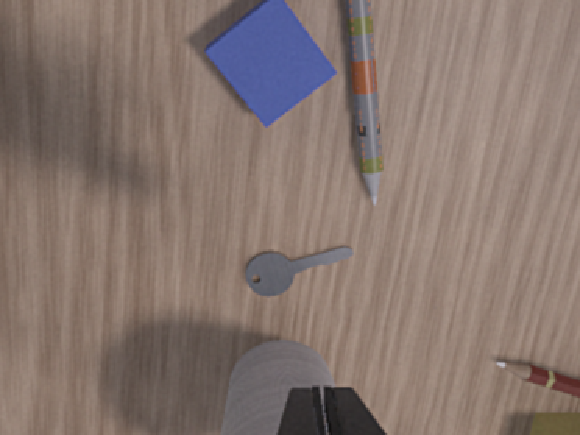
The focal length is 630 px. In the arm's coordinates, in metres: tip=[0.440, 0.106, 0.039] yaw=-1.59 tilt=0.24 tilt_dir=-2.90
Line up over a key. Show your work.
Key: at (284, 268)
Where the gripper would land: (283, 211)
Gap right in the picture ≈ 0.000 m
Gap up in the picture ≈ -0.026 m
Picture right, in the arm's axes = (cos(yaw), sin(yaw)) = (cos(-1.59), sin(-1.59)) = (-0.019, -1.000)
Picture up, in the arm's axes = (-sin(yaw), cos(yaw)) = (1.000, -0.019)
Move = gap right × picture right + gap up × picture up = 0.000 × (-0.019, -1.000) + (-0.026) × (1.000, -0.019) = (-0.026, 0.000) m
Target = tip + move = (0.440, 0.106) + (-0.026, 0.000) = (0.414, 0.106) m
Distance to move = √((-0.026)² + 0.000²) = 0.026 m
Already lined up (within 0.02 m)? 0.026 ≥ 0.02, so no
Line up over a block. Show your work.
Block: at (270, 60)
Where the gripper would land: (283, 211)
Gap right in the picture ≈ -0.006 m
Gap up in the picture ≈ 0.066 m
Picture right, in the arm's axes = (cos(yaw), sin(yaw)) = (cos(-1.59), sin(-1.59)) = (-0.019, -1.000)
Picture up, in the arm's axes = (-sin(yaw), cos(yaw)) = (1.000, -0.019)
Move = gap right × picture right + gap up × picture up = -0.006 × (-0.019, -1.000) + 0.066 × (1.000, -0.019) = (0.066, 0.005) m
Target = tip + move = (0.440, 0.106) + (0.066, 0.005) = (0.506, 0.111) m
Distance to move = √(0.066² + 0.005²) = 0.066 m
Already lined up (within 0.02 m)? 0.066 ≥ 0.02, so no
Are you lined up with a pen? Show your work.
Pen: at (364, 67)
Where the gripper would land: (283, 211)
Gap right in the picture ≈ 0.030 m
Gap up in the picture ≈ 0.062 m
Picture right, in the arm's axes = (cos(yaw), sin(yaw)) = (cos(-1.59), sin(-1.59)) = (-0.019, -1.000)
Picture up, in the arm's axes = (-sin(yaw), cos(yaw)) = (1.000, -0.019)
Move = gap right × picture right + gap up × picture up = 0.030 × (-0.019, -1.000) + 0.062 × (1.000, -0.019) = (0.061, -0.031) m
Target = tip + move = (0.440, 0.106) + (0.061, -0.031) = (0.501, 0.075) m
Distance to move = √(0.061² + (-0.031)²) = 0.068 m
Lined up (within 0.02 m)? 0.068 ≥ 0.02, so no
